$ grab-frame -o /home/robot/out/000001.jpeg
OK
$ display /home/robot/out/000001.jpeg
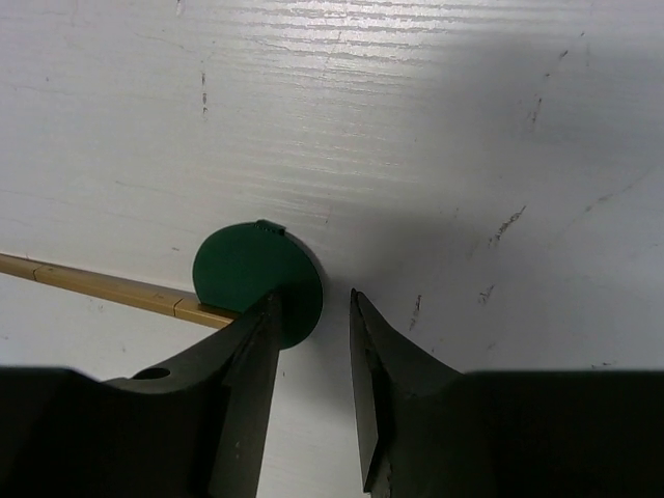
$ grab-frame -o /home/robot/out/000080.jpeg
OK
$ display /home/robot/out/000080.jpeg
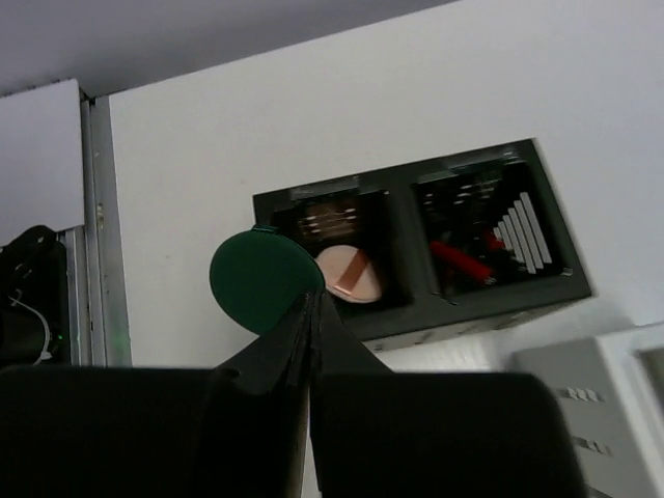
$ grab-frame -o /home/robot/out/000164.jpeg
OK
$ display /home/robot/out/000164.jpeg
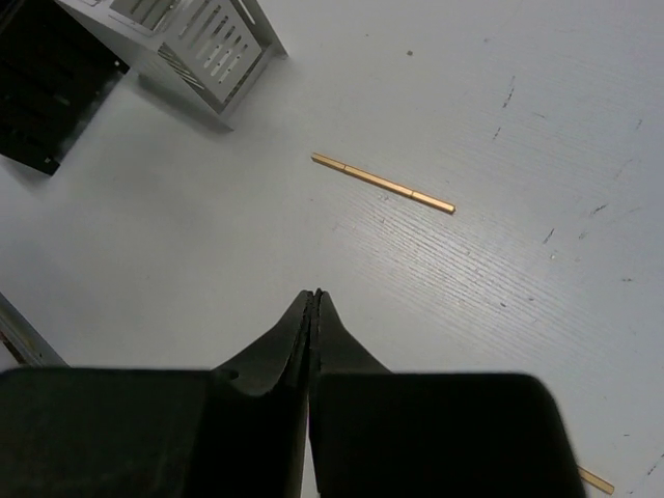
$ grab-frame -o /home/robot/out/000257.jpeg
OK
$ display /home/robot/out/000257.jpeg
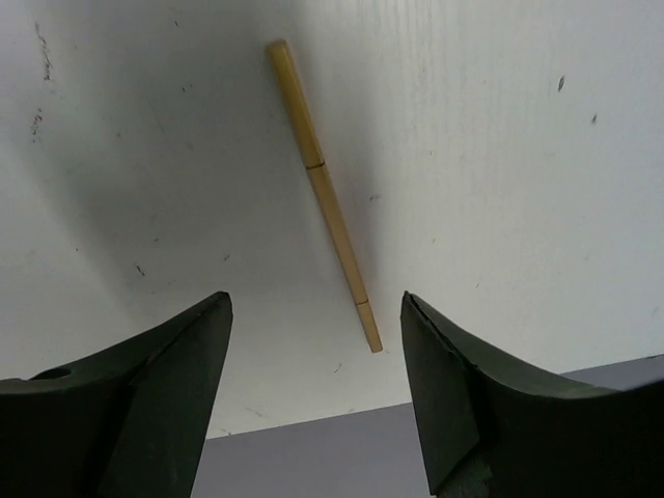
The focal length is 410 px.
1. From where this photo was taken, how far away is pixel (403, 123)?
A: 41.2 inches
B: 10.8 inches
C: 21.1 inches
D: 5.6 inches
D
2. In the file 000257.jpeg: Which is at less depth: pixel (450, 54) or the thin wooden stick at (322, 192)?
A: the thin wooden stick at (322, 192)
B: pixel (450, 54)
B
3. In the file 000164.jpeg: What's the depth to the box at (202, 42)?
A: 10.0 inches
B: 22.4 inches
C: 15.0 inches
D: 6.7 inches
C
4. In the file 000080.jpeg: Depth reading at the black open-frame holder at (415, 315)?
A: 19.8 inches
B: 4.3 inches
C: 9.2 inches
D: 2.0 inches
C
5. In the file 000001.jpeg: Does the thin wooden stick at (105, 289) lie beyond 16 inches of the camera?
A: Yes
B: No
B
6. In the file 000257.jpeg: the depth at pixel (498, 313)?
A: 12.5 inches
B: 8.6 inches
B
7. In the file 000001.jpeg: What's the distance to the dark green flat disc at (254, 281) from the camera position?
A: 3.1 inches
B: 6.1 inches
B
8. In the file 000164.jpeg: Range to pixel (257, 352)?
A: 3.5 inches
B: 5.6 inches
A
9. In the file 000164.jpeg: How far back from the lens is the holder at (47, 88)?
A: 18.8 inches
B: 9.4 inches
A
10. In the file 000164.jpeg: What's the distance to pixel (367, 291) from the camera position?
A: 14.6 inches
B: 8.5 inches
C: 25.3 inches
A
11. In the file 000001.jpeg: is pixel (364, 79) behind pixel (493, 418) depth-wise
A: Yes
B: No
A
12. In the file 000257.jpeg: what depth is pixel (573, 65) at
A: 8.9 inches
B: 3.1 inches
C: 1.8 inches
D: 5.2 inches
D
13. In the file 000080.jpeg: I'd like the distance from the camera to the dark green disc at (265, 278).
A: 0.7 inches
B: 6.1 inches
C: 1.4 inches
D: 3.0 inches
B
